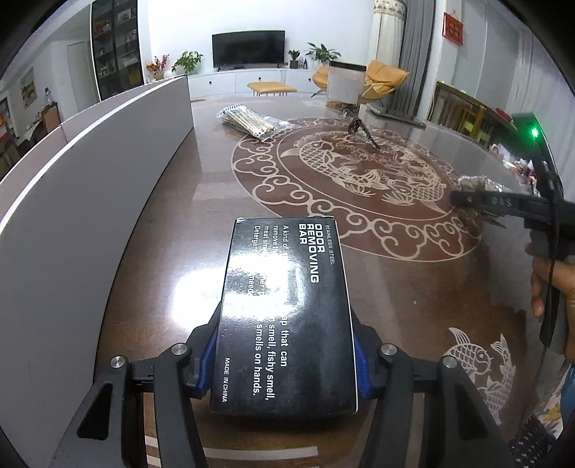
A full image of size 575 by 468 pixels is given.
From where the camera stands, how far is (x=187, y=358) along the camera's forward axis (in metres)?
0.076

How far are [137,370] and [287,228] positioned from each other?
0.375 feet

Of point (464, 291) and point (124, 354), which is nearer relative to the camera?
point (124, 354)

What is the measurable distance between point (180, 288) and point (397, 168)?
0.290m

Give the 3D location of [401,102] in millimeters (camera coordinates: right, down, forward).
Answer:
(1392, -1717, 1895)

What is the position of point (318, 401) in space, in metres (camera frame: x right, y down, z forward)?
(0.015, 0.065, 0.078)

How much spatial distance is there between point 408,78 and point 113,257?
287.8 centimetres

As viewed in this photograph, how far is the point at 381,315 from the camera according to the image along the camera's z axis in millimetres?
132

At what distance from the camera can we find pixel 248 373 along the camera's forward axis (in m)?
0.086

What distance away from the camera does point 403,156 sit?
0.290 m

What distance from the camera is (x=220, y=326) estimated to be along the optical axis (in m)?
0.099

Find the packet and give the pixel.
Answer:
(478, 183)

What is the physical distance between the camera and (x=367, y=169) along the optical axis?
9.77 inches

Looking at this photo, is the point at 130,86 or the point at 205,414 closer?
the point at 205,414

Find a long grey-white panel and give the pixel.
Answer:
(90, 172)

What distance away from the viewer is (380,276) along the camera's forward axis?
152 millimetres

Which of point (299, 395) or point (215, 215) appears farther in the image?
point (215, 215)

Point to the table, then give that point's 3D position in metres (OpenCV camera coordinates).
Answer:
[413,288], at (0.099, 0.029, 0.146)

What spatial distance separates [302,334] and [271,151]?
0.763 feet

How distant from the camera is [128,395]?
0.052m
